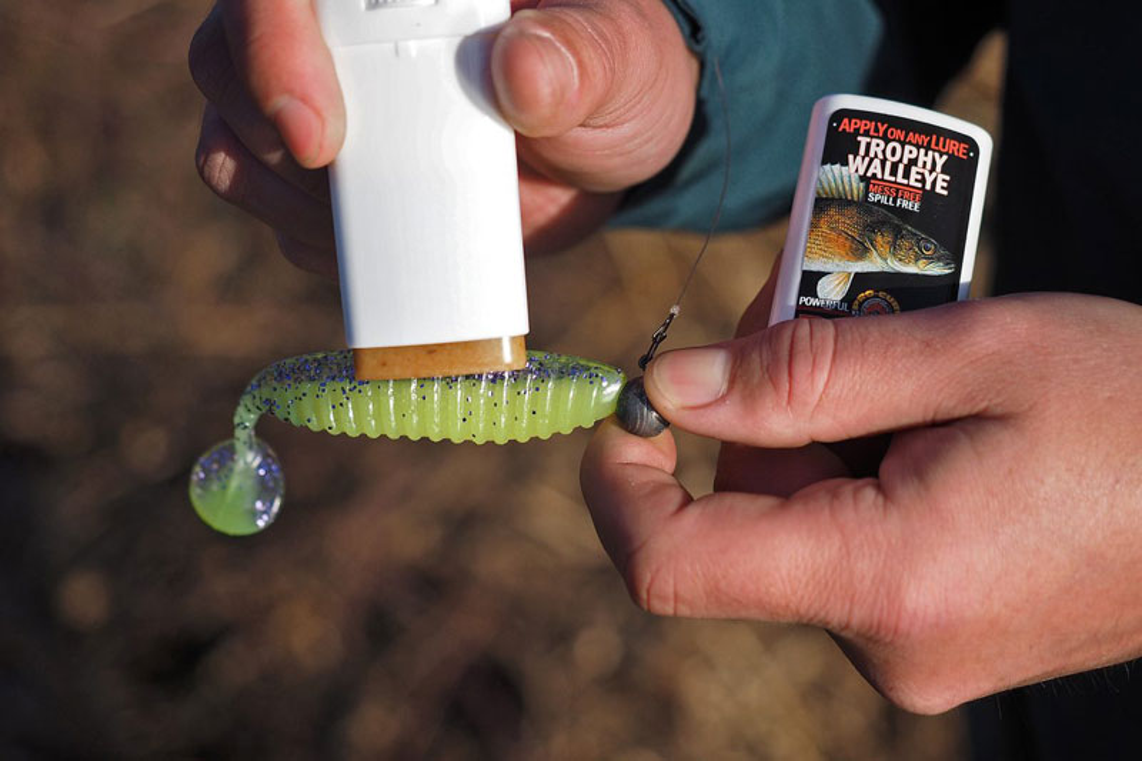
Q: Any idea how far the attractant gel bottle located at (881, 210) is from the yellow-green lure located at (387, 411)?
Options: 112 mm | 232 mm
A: 112 mm
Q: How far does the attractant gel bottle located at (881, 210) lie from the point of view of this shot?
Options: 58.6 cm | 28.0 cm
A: 28.0 cm
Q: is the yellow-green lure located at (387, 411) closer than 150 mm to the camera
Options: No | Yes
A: No
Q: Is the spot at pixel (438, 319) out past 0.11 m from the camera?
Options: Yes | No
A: Yes
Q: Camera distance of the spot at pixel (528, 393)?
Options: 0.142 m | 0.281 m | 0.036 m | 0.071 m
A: 0.281 m
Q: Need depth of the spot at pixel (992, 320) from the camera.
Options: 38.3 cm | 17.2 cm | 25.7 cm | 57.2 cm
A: 25.7 cm
